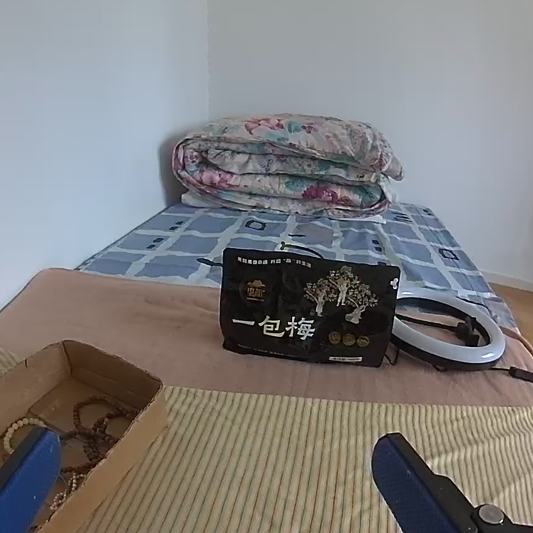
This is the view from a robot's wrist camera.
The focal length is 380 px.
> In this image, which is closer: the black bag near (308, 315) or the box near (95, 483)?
The box.
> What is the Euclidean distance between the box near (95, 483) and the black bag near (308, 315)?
33.6 centimetres.
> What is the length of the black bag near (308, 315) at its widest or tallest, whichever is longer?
23.6 centimetres.
